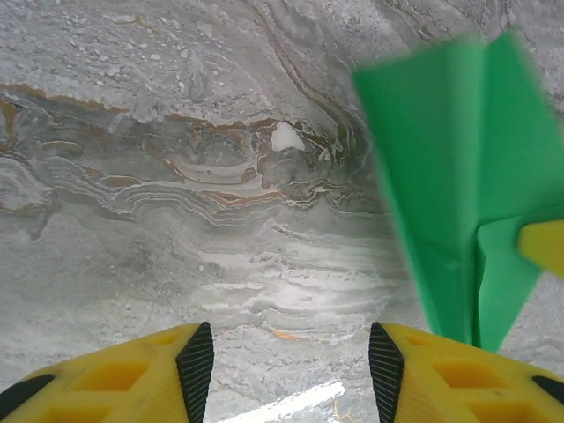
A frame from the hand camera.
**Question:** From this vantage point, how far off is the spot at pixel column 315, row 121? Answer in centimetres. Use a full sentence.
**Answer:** The camera is 21.7 centimeters from the spot at pixel column 315, row 121.

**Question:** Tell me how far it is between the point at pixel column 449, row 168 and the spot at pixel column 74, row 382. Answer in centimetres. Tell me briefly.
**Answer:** ~17.9 centimeters

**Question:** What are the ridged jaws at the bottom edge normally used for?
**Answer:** They are normally used for gripping and picking up objects.

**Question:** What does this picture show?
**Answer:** It shows a close view of a grey, swirly marbled surface with a folded green sheet-like object on the right and a gripper's yellow and black fingers at the bottom.

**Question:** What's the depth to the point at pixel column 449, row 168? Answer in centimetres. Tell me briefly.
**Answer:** Around 17.9 centimeters.

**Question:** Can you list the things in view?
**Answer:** A folded green object that looks like paper, yellow gripper fingers with black ridged tips, another bit of yellow at the right edge, and a grey marbled surface.

